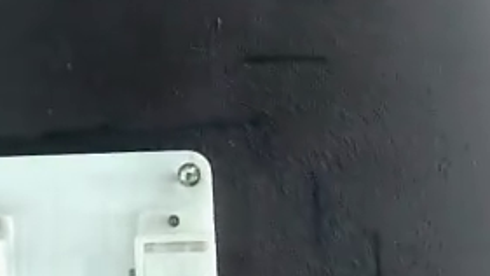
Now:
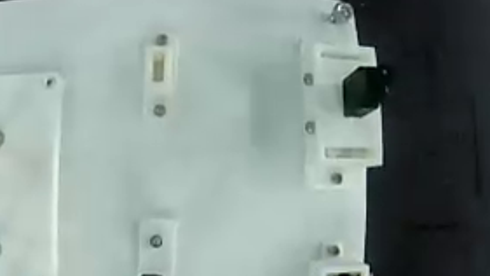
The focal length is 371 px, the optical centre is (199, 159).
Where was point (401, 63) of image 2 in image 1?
[278, 208]
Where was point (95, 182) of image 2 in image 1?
out of view
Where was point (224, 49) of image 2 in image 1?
[56, 227]
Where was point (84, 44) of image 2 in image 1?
out of view
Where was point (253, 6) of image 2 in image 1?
[87, 172]
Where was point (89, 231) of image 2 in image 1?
out of view
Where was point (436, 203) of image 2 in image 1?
out of view
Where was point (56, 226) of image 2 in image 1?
out of view
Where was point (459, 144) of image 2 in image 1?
out of view
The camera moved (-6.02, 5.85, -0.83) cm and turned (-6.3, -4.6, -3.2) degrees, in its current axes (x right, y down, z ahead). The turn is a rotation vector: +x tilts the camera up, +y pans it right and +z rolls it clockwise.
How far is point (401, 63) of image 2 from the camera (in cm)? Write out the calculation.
In image 1: (278, 208)
Lens distortion: too large to triangulate
Depth by eye ≈ 16.9 cm
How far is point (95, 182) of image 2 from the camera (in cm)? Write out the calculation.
In image 1: out of view, so can't triangulate
Depth by eye ≈ 15.6 cm
